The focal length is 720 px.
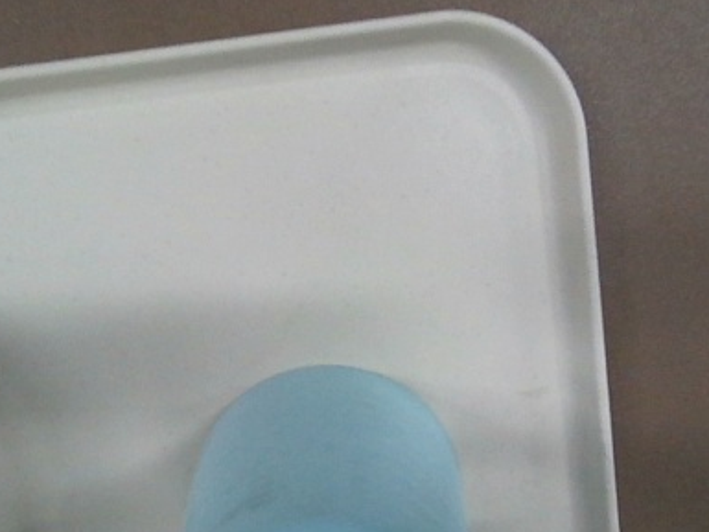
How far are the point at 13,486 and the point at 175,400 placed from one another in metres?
0.051

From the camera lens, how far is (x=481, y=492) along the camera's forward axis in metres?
0.199

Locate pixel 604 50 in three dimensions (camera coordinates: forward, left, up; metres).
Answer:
(0.193, -0.067, 0.057)

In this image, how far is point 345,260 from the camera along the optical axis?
19.2cm

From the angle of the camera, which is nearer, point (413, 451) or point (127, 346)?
point (413, 451)

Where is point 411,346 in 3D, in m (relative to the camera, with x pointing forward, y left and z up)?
(0.195, -0.016, -0.022)

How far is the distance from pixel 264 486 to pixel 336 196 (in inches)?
3.27

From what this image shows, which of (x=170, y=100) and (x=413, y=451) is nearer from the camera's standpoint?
(x=413, y=451)

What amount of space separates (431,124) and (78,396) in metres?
0.120

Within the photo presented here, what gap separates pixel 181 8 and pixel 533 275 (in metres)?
0.116

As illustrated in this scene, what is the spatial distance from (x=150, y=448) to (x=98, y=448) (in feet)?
0.046

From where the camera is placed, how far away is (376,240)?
0.630ft

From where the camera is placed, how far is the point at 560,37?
0.631 feet

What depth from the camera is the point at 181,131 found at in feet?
0.618

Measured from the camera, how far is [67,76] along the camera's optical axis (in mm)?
184

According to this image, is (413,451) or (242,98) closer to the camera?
(413,451)

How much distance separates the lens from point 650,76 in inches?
7.63

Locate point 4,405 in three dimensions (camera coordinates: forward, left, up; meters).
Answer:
(0.192, 0.095, -0.038)

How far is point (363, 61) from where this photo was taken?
189 millimetres

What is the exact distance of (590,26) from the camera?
0.631 ft

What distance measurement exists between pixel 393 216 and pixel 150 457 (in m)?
0.094
